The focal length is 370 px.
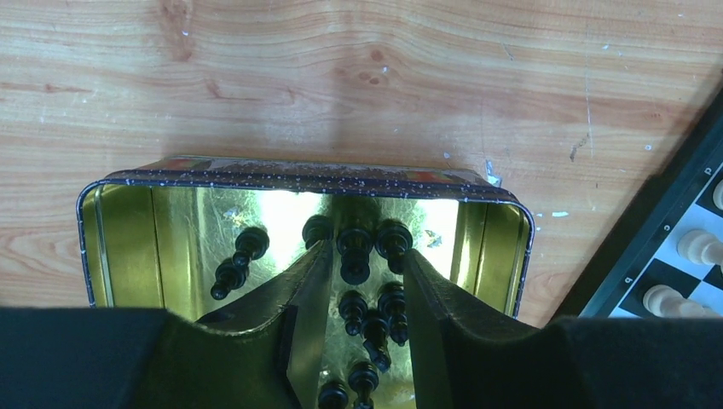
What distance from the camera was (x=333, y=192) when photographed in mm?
132

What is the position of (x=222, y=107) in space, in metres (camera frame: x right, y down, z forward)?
(-0.069, -0.048, 0.175)

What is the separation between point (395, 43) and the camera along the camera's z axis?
0.169 metres

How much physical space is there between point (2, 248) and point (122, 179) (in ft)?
0.415

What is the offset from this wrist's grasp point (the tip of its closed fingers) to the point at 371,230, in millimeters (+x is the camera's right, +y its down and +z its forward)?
(2, -7, 40)

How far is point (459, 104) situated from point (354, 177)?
0.237 feet

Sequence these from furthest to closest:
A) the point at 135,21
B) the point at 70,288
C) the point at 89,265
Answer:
the point at 70,288, the point at 135,21, the point at 89,265

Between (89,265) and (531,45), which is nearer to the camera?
(89,265)

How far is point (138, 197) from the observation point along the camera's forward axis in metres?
0.168

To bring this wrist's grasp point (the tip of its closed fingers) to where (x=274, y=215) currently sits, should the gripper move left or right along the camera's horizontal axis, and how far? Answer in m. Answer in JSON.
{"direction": "left", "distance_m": 0.046}

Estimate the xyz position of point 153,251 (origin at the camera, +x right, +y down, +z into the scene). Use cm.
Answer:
(-11.0, 2.2, 18.7)

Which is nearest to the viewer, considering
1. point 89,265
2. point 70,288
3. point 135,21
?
point 89,265

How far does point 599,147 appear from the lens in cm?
18.6

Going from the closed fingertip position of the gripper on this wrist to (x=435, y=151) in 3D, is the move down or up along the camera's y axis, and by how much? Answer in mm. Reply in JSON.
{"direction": "up", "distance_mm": 47}

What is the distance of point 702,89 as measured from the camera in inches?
7.05

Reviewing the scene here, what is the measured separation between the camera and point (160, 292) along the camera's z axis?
0.195m

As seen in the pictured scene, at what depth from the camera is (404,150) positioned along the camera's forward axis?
0.183 meters

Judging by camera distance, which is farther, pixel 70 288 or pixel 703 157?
pixel 70 288

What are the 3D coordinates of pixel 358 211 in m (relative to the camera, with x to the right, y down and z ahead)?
(-0.005, 0.002, 0.186)

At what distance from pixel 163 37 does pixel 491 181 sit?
17.1 centimetres

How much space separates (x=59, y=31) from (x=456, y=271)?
22.0 centimetres

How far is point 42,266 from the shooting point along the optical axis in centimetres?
19.5

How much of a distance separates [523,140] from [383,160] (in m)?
0.071

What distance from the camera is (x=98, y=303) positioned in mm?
146

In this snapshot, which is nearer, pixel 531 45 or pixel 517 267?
pixel 517 267

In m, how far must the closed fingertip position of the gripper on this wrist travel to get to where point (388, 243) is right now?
0.036

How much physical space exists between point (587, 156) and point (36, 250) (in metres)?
0.292
